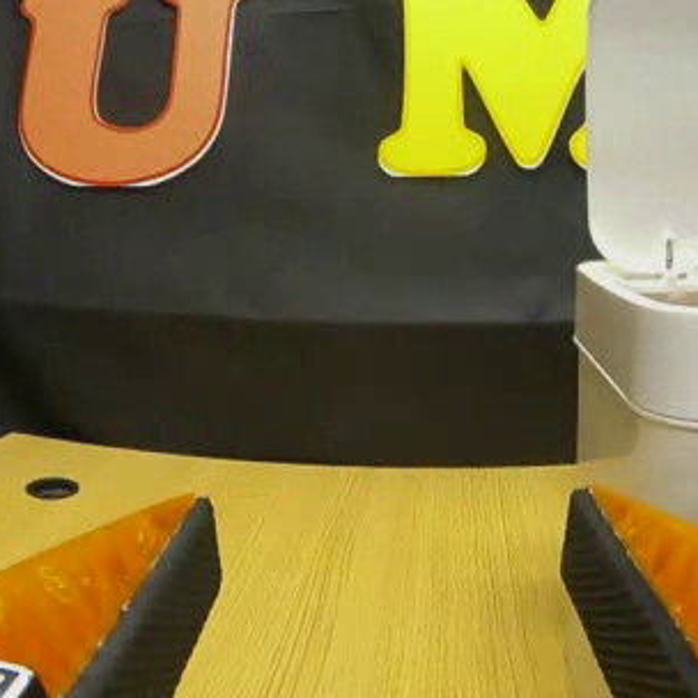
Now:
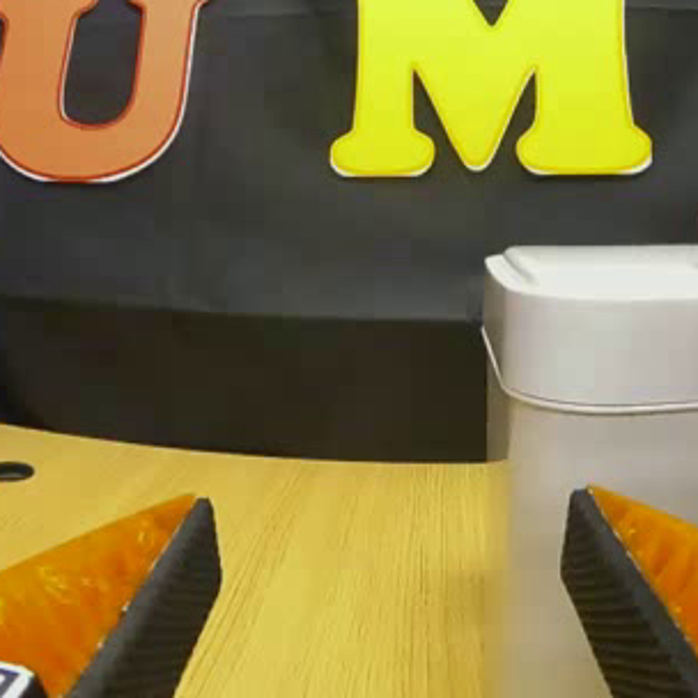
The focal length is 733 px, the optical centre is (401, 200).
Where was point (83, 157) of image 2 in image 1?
[120, 160]
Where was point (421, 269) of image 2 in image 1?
[477, 271]
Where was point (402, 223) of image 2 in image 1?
[455, 224]
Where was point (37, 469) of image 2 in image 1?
[82, 485]
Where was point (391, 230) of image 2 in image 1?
[443, 231]
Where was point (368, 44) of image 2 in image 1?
[415, 40]
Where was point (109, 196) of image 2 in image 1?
[147, 200]
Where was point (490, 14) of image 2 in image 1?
[539, 8]
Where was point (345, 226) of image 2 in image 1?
[395, 227]
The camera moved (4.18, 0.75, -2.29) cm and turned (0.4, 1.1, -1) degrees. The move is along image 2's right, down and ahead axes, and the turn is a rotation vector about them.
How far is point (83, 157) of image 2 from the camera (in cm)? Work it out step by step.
In image 1: (120, 160)
Lens distortion: too large to triangulate
Estimated depth ~ 84.4 cm
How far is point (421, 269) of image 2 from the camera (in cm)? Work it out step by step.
In image 1: (477, 271)
Lens distortion: too large to triangulate
Estimated depth ~ 81.3 cm
